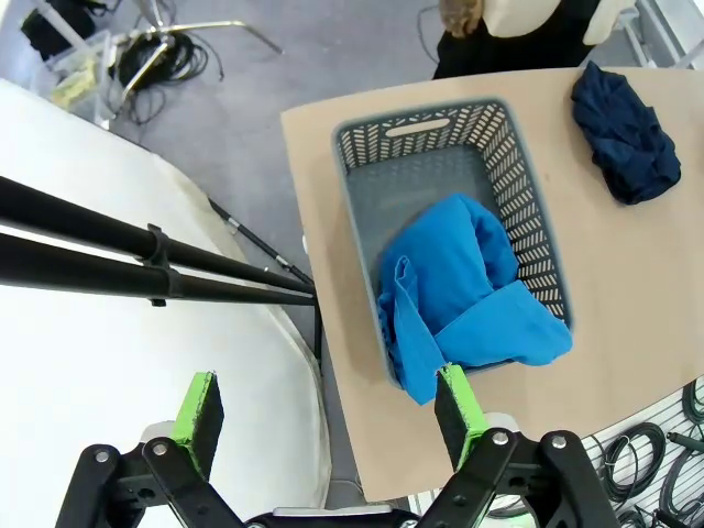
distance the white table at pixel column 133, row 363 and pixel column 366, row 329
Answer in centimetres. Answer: 37.9 centimetres
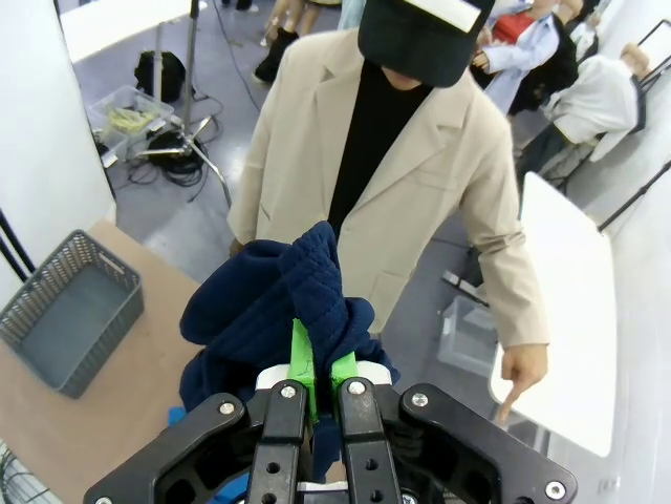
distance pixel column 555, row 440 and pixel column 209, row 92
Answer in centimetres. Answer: 337.1 centimetres
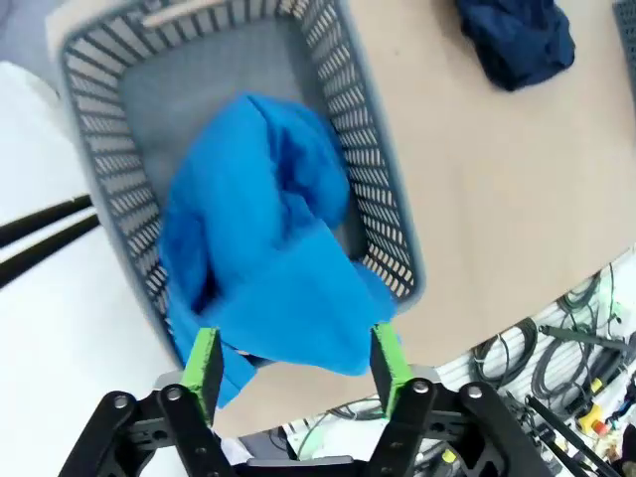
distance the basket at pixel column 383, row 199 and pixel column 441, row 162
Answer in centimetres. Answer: 14.6 centimetres
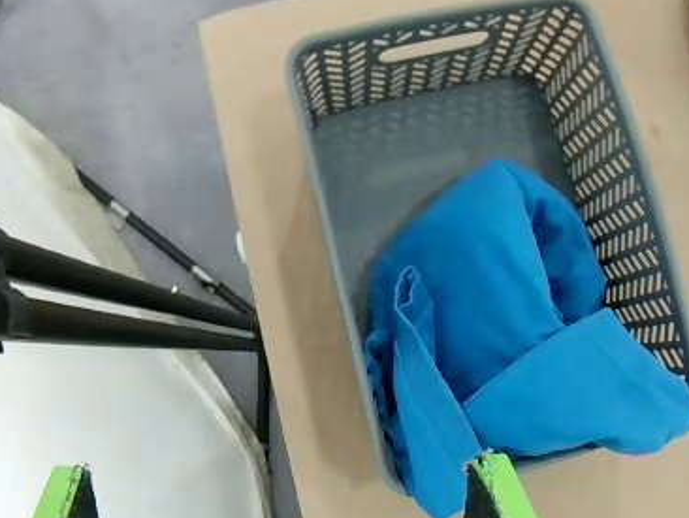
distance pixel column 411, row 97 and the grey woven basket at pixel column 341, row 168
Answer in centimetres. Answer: 8.6 centimetres
